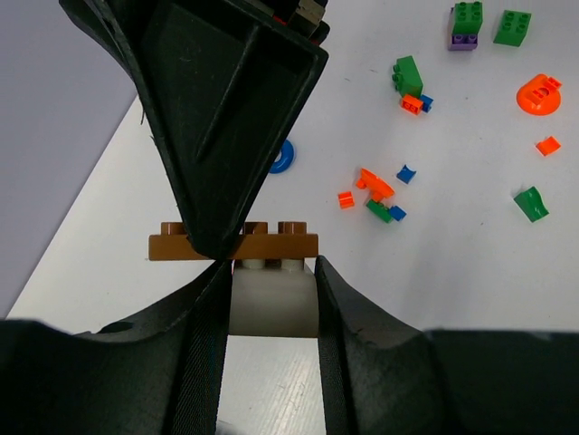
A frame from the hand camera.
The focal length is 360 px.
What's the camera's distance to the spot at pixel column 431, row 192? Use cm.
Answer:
I'd say 40.3 cm.
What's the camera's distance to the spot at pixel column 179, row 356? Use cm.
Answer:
I'd say 7.3 cm.
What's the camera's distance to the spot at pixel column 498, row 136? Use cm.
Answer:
I'd say 41.2 cm.
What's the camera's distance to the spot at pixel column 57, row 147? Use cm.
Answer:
I'd say 44.0 cm.
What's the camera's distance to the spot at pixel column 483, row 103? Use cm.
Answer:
I'd say 42.8 cm.
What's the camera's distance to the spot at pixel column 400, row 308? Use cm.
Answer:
I'd say 36.9 cm.
